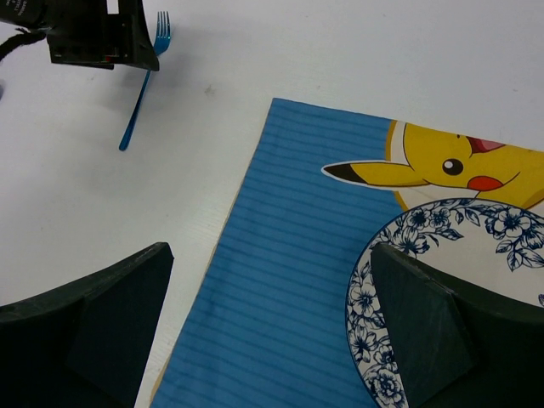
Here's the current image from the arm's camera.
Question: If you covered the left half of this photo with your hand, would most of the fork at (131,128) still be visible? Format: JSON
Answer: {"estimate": "no"}

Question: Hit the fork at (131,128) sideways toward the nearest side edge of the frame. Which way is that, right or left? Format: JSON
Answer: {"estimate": "left"}

